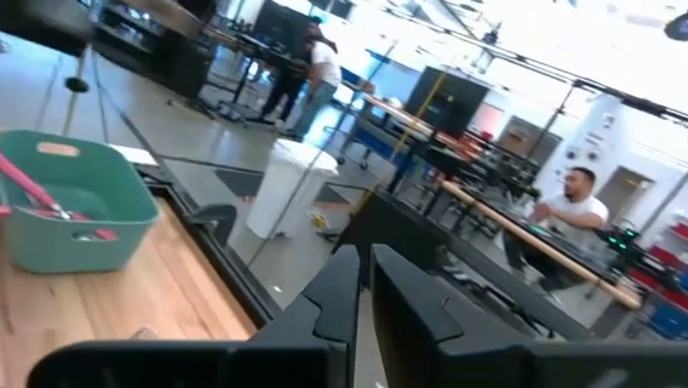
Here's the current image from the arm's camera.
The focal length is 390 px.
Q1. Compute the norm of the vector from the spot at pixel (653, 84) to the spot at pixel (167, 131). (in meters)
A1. It comes to 4.48 metres.

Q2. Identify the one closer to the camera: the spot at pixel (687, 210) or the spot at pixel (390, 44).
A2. Looks like the spot at pixel (687, 210).

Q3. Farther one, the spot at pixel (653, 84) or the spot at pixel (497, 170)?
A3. The spot at pixel (653, 84) is further away.

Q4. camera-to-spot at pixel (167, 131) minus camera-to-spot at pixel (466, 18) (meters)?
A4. My estimate is -1.12 metres.

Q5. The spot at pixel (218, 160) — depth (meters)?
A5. Roughly 3.32 metres.

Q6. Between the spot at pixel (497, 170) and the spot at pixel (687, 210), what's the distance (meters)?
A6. roughly 2.26 metres

